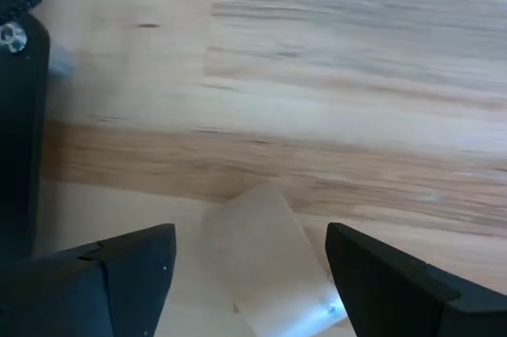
Aligning the claw with the pale tan block @ (272, 264) in the gripper's frame takes 0.009 m to the right and 0.015 m down.
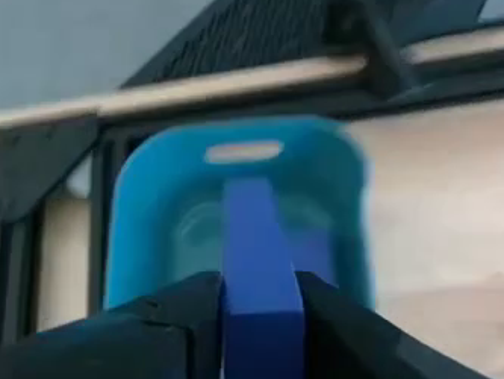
Aligning the claw with the dark blue oblong block @ (255, 288) in the gripper's frame takes 0.002 m to the left and 0.010 m up.
